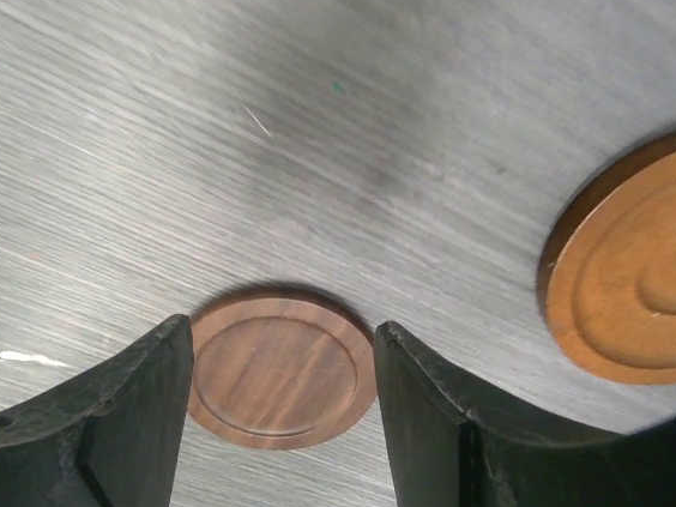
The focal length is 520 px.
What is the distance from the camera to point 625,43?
0.17 metres

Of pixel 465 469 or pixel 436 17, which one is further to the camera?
pixel 436 17

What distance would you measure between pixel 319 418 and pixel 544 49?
0.568ft

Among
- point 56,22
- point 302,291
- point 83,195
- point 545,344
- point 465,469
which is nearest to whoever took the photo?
point 465,469

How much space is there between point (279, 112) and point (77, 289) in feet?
0.35

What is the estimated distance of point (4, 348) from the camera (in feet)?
0.69

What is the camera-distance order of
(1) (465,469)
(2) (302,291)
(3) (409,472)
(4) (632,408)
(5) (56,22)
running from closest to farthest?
1. (1) (465,469)
2. (3) (409,472)
3. (5) (56,22)
4. (2) (302,291)
5. (4) (632,408)

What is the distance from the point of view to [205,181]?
178 millimetres

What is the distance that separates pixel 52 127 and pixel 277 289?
0.10 meters

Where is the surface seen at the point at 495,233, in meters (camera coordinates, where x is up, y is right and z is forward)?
(0.007, 0.057, 0.197)

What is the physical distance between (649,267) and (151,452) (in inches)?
7.27

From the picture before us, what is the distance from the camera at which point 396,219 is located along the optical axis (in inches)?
7.54

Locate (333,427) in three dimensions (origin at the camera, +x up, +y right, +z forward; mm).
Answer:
(-81, -2, 241)

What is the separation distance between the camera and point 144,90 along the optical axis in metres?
0.16

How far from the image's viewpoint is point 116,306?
0.20 meters

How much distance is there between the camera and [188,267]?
0.20 metres

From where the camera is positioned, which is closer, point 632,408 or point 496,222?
point 496,222

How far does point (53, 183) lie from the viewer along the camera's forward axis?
17.4 cm

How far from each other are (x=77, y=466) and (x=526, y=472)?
58 millimetres

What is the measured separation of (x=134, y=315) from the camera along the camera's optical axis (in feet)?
0.67

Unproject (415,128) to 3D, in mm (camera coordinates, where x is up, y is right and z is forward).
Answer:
(41, 25, 174)

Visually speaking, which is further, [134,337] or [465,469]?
[134,337]

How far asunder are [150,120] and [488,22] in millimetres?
109
